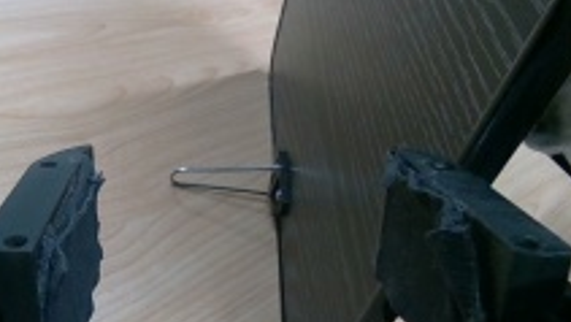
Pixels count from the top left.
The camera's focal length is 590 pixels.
does pixel (96,31) exceed 20 cm in distance from the camera
Write 1 for yes and 0 for no.
1
Estimate how far from the lens pixel (47,296) is. Answer in cm.
7.1
Please determine whether pixel (323,104) is closer to the camera than pixel (6,36). Write 1 for yes and 0 for no.
1
Tell me if pixel (155,201) is nearer to the camera than 20 cm. Write 1 for yes and 0 for no.
0
What's the distance to pixel (28,220) from the camera position, in cm?
7.4
Please determine how far apart pixel (263,299) and pixel (96,31) are. Answer in cm.
22.8
How much distance separates the camera from pixel (263,299), in cm?
33.6
Distance of pixel (47,296) relative to pixel (155,201), in cm?
27.3
